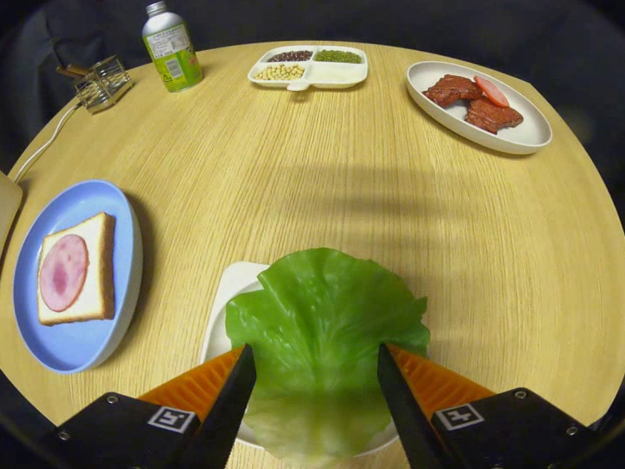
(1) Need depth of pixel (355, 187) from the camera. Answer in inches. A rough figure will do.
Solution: About 9 in.
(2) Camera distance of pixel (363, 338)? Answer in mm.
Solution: About 139 mm from the camera.
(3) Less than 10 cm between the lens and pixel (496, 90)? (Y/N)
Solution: N
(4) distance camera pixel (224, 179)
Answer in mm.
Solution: About 240 mm from the camera.
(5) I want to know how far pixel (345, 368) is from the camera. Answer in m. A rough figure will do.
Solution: It's about 0.13 m away.
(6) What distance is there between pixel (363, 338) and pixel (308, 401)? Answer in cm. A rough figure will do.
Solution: Somewhere around 5 cm.
